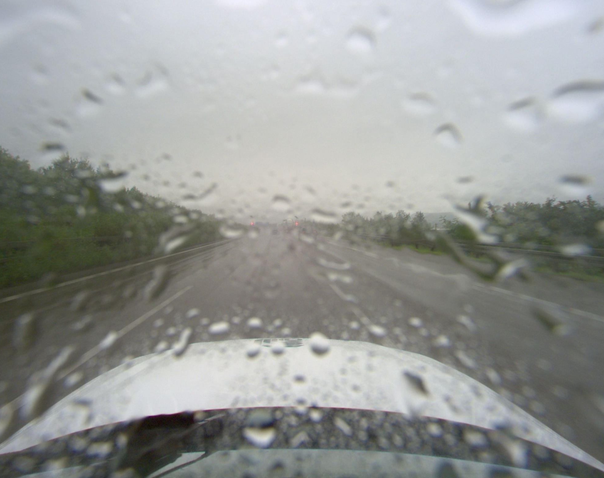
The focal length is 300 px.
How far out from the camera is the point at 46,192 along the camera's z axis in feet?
110

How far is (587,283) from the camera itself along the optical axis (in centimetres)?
872

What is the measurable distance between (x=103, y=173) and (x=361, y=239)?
135 feet

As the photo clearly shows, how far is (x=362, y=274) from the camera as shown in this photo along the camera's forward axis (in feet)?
31.9

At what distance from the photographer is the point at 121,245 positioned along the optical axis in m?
12.5

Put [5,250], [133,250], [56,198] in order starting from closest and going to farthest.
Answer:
[5,250], [133,250], [56,198]

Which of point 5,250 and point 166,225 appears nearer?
point 5,250

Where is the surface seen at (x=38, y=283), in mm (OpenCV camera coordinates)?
(-7362, 1219, 7656)

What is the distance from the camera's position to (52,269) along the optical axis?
27.6 feet

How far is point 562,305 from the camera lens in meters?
6.24

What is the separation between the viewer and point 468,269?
1108 centimetres

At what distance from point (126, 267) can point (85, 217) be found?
5060 millimetres

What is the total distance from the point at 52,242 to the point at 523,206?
68.5 m

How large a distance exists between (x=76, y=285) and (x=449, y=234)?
71.9ft

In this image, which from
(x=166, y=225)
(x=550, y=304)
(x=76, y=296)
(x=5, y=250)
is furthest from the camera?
(x=166, y=225)

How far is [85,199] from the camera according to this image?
42462 millimetres

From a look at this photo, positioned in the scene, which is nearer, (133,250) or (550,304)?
(550,304)

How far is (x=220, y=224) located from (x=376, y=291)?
3486cm

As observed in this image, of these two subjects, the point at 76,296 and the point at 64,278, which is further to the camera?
the point at 76,296

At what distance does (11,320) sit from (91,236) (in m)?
5.00

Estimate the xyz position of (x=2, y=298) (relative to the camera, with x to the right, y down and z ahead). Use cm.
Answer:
(-740, 144, 673)

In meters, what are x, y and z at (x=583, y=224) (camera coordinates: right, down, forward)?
(16.43, -0.95, 19.38)

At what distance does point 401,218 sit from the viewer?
34.9 metres
